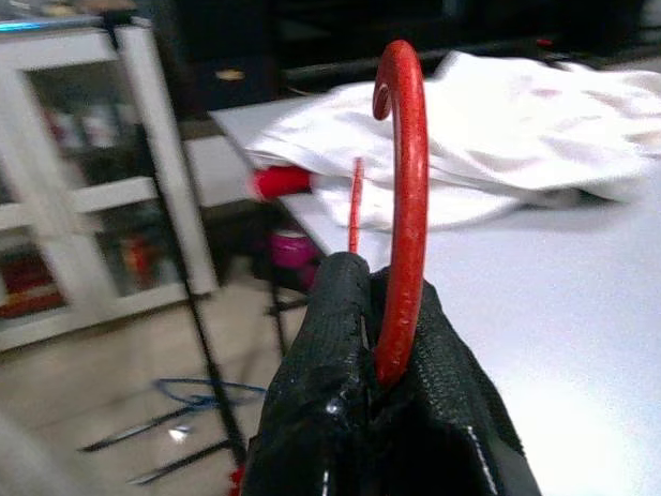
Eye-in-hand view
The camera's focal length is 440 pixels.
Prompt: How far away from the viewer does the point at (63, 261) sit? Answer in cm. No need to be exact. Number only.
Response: 117

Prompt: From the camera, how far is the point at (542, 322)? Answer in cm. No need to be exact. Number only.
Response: 26

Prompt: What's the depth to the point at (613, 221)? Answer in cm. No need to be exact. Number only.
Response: 35

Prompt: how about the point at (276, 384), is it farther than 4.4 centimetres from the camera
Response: yes

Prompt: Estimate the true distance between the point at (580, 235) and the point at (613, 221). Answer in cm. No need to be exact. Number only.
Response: 4

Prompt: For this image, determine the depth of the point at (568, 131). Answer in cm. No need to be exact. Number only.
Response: 39

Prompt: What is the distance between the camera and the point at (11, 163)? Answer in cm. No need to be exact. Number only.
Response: 103

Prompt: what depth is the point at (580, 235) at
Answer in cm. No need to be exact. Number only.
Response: 34

